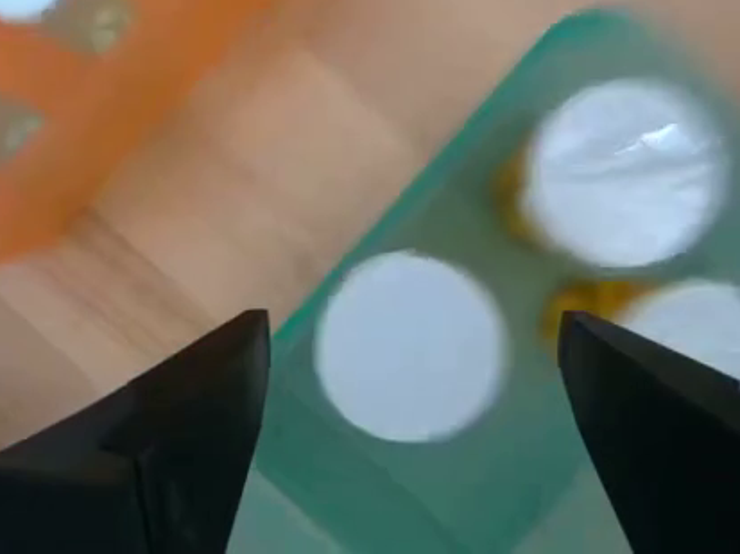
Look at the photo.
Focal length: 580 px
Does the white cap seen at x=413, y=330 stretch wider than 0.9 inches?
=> yes
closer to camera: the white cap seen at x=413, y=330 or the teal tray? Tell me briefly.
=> the white cap
